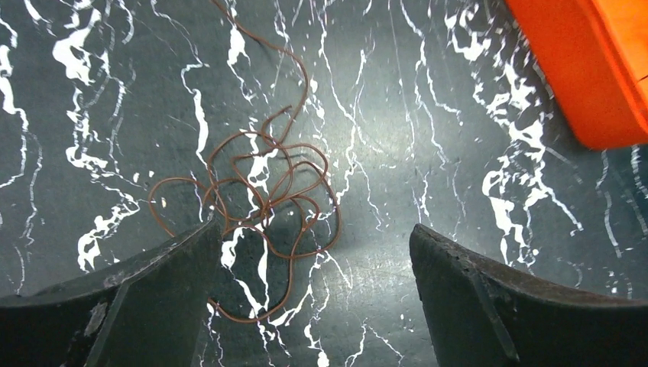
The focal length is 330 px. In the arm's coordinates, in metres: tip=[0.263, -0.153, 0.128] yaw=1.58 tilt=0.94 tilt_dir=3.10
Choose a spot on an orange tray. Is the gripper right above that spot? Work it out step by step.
Orange tray: at (586, 34)
Where the gripper would land: (305, 218)
Gap right in the picture ≈ 0.190 m
Gap up in the picture ≈ 0.125 m
Picture right, in the arm's axes = (cos(yaw), sin(yaw)) = (cos(1.58), sin(1.58)) = (-0.009, 1.000)
Picture up, in the arm's axes = (-sin(yaw), cos(yaw)) = (-1.000, -0.009)
Move = gap right * picture right + gap up * picture up = 0.190 * (-0.009, 1.000) + 0.125 * (-1.000, -0.009) = (-0.127, 0.189) m
Target = tip + move = (0.263, -0.153) + (-0.127, 0.189) = (0.136, 0.036) m
Distance to move = sqrt((-0.127)^2 + 0.189^2) = 0.228 m
Lined up (within 0.02 m)? 0.228 >= 0.02, so no
